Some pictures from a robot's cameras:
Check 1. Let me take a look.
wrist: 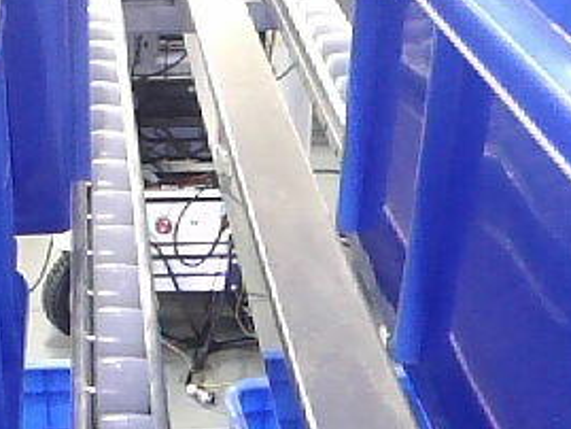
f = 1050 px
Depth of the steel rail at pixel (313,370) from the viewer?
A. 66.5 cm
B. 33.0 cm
B.

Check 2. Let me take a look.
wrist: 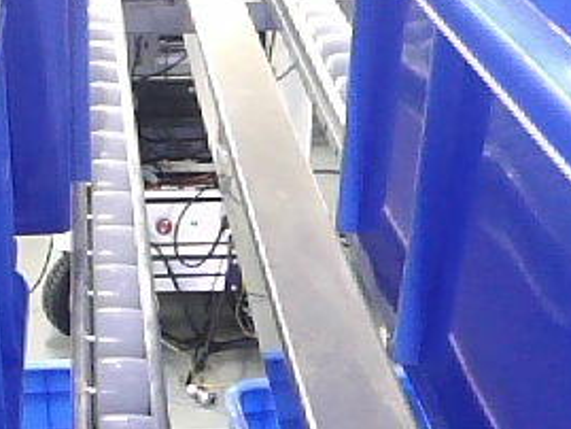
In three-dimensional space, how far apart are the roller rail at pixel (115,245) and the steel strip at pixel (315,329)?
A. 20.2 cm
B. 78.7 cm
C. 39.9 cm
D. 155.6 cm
A.

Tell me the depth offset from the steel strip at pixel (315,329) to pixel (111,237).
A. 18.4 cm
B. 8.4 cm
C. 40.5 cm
A.

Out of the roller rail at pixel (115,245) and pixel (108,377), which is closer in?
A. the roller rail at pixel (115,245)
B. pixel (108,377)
B.

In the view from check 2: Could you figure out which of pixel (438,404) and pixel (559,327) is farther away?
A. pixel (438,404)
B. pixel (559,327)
A.

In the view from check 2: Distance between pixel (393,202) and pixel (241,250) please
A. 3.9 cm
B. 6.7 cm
B.

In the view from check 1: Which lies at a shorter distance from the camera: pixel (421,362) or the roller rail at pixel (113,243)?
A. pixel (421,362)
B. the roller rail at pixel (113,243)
A.

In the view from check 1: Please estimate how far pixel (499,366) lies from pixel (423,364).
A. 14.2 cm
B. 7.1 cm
B.

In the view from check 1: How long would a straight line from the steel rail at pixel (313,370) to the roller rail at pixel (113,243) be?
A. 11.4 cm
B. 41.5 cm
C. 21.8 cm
C.

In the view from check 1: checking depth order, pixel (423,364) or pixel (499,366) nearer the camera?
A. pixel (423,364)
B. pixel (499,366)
B.

